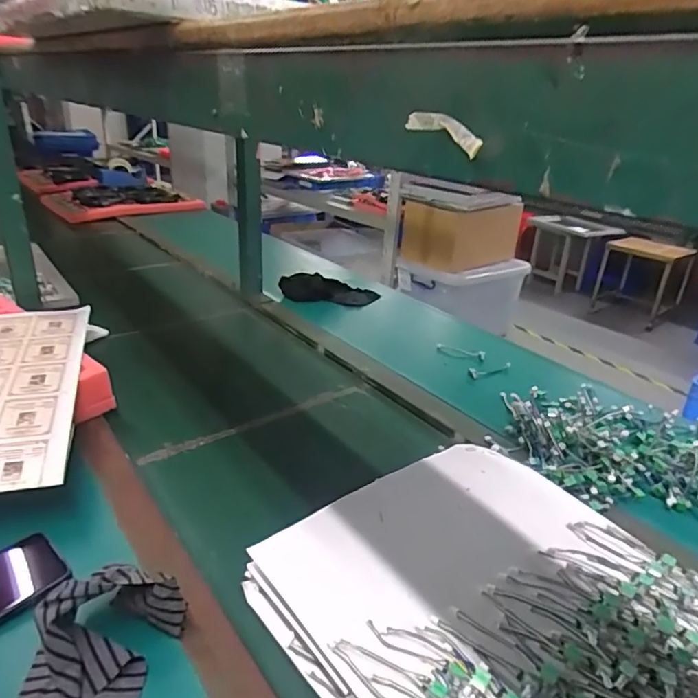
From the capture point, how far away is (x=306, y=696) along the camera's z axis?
44.2 cm

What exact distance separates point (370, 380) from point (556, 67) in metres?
0.787

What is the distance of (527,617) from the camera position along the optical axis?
0.463m

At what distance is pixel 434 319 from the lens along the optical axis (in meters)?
1.306

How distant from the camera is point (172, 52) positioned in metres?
0.354

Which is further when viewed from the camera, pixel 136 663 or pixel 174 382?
pixel 174 382

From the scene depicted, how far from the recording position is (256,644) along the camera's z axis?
48.6cm

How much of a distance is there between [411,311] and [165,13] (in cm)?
100.5

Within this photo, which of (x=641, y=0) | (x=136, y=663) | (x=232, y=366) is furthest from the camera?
(x=232, y=366)

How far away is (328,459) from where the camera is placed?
723mm

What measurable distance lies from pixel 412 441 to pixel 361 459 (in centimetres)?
9.2

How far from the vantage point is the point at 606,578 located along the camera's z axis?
50.4cm

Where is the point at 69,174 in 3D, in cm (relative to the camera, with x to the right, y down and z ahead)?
(-126.1, -78.4, 239.4)

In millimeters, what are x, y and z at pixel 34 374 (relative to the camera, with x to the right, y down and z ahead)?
(-430, 35, 726)

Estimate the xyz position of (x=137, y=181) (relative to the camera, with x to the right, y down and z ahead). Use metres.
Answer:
(-0.902, -0.712, 2.261)

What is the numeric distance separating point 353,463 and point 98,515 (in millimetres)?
314

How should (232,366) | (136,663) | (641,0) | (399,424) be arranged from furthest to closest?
(232,366) → (399,424) → (136,663) → (641,0)

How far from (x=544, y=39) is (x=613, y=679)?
462 millimetres

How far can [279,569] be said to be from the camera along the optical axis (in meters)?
0.511

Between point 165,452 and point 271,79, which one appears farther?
point 165,452

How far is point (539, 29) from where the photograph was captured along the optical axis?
14.6 centimetres

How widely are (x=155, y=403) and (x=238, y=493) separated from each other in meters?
0.248

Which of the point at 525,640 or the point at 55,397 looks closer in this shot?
the point at 525,640
